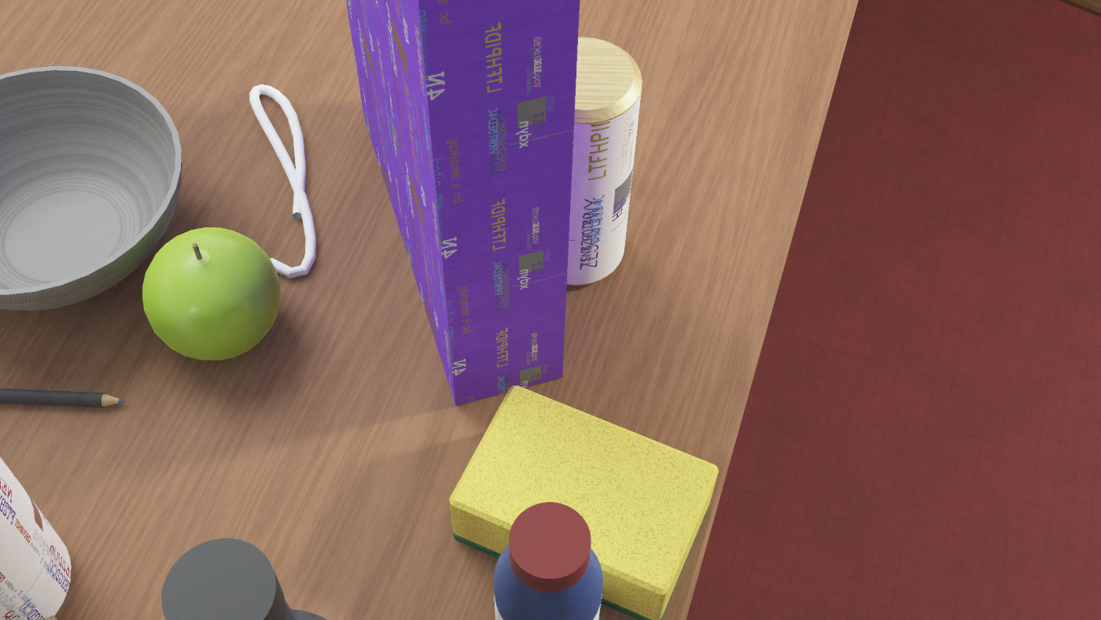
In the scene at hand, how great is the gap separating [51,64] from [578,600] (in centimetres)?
48.6

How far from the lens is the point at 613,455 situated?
1.894 ft

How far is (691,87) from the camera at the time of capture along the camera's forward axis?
75.8cm

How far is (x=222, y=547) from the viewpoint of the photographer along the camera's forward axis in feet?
1.139

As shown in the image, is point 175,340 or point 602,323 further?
point 602,323

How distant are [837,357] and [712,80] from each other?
0.771 m

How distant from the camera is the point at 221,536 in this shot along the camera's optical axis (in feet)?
1.957

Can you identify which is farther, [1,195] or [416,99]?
[1,195]

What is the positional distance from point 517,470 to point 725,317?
0.518 ft

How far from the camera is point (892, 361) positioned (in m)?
1.470

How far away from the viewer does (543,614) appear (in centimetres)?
48.0

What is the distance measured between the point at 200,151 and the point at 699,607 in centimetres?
78.0

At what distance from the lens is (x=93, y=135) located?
703 mm

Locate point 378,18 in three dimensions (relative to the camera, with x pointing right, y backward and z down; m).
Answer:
(-0.072, -0.539, -0.122)

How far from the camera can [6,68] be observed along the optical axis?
0.758 metres

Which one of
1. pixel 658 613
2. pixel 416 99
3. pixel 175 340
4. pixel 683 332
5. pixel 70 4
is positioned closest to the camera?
pixel 416 99

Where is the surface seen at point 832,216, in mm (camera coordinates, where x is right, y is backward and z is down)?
(348, -1585, -115)
